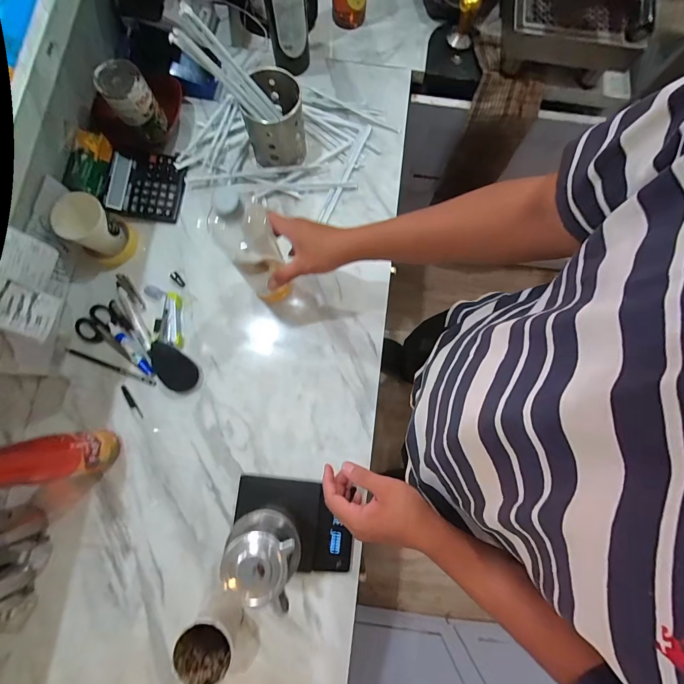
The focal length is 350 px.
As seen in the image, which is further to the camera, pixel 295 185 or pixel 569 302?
pixel 295 185

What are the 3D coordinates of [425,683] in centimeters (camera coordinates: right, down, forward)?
(22.5, 92.4, 95.2)

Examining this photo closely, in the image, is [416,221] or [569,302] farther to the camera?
[416,221]

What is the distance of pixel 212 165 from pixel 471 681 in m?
1.446

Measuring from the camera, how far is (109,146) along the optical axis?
62.8 cm

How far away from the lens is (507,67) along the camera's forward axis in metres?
0.699

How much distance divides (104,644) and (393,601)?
109.3cm

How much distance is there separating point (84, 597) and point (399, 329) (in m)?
1.181

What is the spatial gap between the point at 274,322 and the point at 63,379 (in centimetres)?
36.5

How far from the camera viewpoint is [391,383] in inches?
53.78

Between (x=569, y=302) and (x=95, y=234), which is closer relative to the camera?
(x=569, y=302)

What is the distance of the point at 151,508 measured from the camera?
560 mm

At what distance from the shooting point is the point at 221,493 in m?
0.562

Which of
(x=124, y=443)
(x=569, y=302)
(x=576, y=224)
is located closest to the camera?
(x=569, y=302)

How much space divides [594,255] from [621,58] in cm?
70.1

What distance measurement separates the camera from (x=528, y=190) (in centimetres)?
36.1

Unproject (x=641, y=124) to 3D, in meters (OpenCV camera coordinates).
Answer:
(0.209, -0.152, 0.246)

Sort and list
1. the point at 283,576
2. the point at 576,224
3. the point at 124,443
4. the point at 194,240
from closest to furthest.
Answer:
1. the point at 576,224
2. the point at 283,576
3. the point at 124,443
4. the point at 194,240

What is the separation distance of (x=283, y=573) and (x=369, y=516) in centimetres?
11.4

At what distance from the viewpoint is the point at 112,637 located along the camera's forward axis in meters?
0.509

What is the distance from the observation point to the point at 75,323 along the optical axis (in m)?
0.601

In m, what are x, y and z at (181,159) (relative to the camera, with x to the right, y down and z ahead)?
(-0.299, -0.340, 0.654)

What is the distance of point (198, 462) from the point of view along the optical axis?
57.4 centimetres
